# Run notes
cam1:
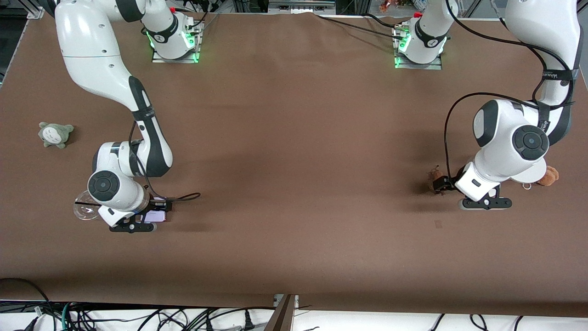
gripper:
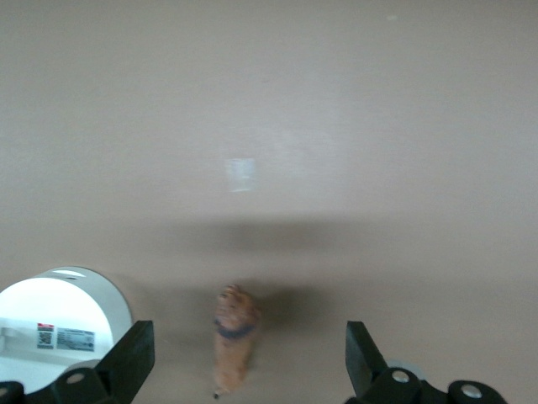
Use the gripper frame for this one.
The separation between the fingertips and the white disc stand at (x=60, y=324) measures 21.6cm.
